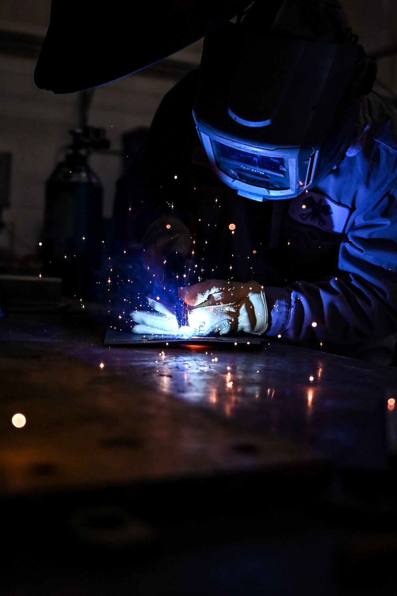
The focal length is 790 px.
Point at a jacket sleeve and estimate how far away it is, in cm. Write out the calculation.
Location: (161, 161)
Edges: (137, 239), (193, 71)
Size in the image = √((193 − 137)² + (239 − 71)²) = 177 px
Actual size ≈ 32.1 cm
Distance from the camera = focal length × actual size ÷ size in the image = 790 × 32.1 ÷ 177 = 143.3 cm
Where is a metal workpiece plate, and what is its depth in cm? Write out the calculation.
Location: (180, 341)
Edges: (104, 339), (266, 339)
Size in the image = 266 − 104 = 162 px
Actual size ≈ 21.9 cm
Distance from the camera = focal length × actual size ÷ size in the image = 790 × 21.9 ÷ 162 = 106.8 cm
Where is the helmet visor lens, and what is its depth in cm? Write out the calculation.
Location: (251, 166)
Edges: (213, 152), (288, 179)
Size in the image = √((288 − 213)² + (179 − 152)²) = 80 px
Actual size ≈ 11.0 cm
Distance from the camera = focal length × actual size ÷ size in the image = 790 × 11.0 ÷ 80 = 108.6 cm
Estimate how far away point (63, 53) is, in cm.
98.9
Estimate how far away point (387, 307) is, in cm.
120.5
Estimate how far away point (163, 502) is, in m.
0.64
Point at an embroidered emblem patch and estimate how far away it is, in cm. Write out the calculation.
Location: (319, 212)
Edges: (290, 203), (347, 220)
Size in the image = √((347 − 290)² + (220 − 203)²) = 59 px
Actual size ≈ 9.6 cm
Distance from the camera = focal length × actual size ÷ size in the image = 790 × 9.6 ÷ 59 = 128.5 cm
